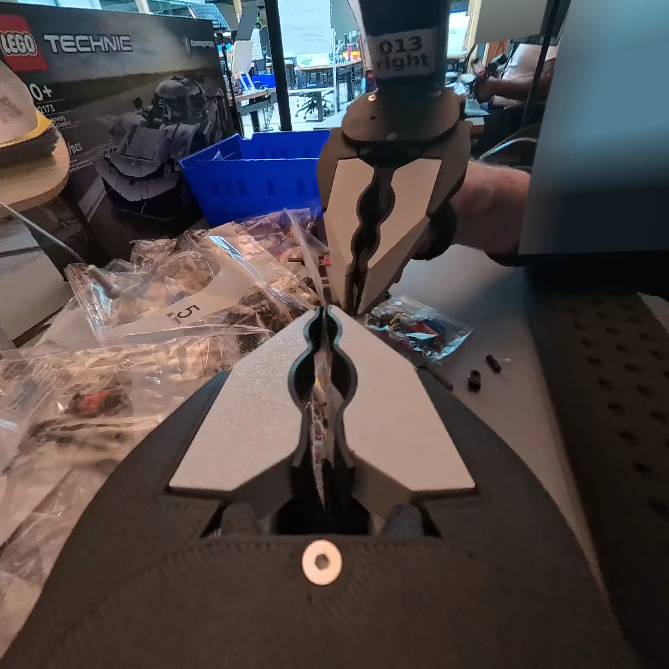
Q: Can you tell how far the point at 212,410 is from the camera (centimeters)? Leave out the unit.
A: 8.0
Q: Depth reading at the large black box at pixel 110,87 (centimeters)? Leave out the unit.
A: 38.7
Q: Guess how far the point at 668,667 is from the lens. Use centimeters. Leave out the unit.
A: 12.7
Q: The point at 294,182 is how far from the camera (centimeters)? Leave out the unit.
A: 45.9
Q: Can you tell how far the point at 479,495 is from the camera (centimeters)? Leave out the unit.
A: 6.3
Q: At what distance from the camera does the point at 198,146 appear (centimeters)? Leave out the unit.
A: 54.3
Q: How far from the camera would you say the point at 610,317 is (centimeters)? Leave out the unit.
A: 28.2
